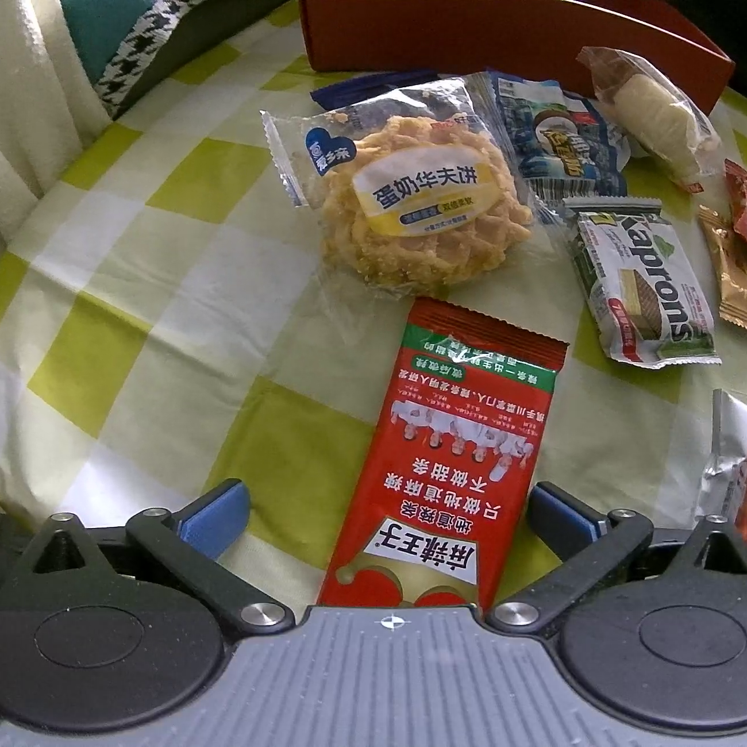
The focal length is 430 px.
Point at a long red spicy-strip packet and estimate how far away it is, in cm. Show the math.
Location: (444, 453)
Edges: (369, 448), (525, 498)
Size in pixels = √((525 − 369)² + (498 − 448)²) = 164 px
True size ≈ 5.6 cm
Distance = focal length × true size / size in pixels = 430 × 5.6 / 164 = 14.7 cm
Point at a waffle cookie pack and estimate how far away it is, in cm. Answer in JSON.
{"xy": [416, 195], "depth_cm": 14.5}
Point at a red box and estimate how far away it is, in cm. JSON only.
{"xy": [514, 41], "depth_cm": 19.0}
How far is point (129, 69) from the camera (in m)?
0.17
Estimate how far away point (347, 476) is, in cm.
14.9
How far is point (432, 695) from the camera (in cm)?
4.4
